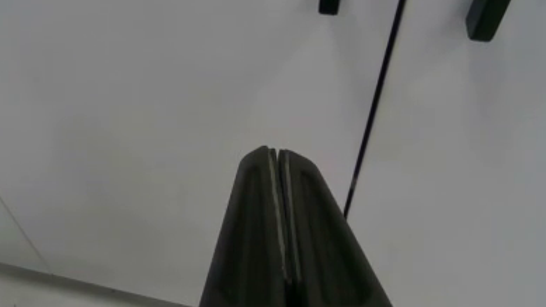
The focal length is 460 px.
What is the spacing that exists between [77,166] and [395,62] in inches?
11.99

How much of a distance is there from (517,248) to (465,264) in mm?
50

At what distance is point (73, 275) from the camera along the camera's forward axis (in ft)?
2.152

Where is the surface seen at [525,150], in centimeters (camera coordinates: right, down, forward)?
(17.2, -0.1, 32.3)

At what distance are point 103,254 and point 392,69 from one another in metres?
0.450

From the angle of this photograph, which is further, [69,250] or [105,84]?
[69,250]

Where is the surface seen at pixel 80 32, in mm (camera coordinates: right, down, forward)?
(-128, -80, 301)

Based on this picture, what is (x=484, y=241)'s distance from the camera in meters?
0.414

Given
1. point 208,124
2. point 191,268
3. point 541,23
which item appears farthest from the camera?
point 191,268

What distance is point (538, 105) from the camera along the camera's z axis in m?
0.293

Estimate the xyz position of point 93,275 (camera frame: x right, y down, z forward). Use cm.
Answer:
(-26.1, 17.8, 64.1)

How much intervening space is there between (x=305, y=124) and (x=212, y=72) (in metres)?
0.077

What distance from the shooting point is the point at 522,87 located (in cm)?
28.3

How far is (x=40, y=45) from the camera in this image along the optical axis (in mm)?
316

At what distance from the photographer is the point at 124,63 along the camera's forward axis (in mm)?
317

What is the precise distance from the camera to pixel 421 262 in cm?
45.8

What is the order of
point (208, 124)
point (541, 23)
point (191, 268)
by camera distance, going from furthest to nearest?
point (191, 268) > point (208, 124) > point (541, 23)

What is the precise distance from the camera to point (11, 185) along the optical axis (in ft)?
1.575

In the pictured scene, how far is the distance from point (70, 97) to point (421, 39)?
25.8 cm

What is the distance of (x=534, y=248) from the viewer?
409 mm

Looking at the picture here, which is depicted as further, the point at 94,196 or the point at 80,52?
the point at 94,196

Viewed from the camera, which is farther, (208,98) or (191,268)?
(191,268)

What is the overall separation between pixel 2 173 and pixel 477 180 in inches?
17.78
